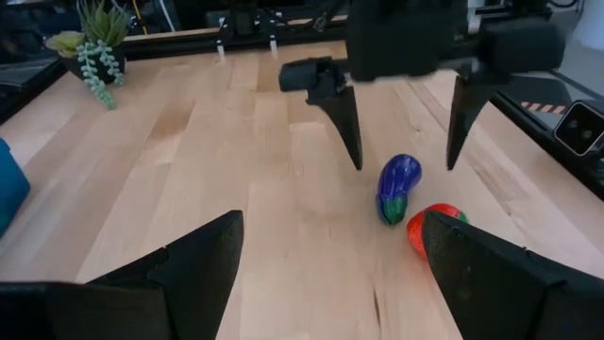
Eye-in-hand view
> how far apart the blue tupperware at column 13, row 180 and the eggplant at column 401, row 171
39.4 cm.
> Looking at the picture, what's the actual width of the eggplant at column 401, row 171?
2.8 cm.
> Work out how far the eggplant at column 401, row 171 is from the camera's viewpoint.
28.1 cm.
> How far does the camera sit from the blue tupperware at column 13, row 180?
31.6 cm.
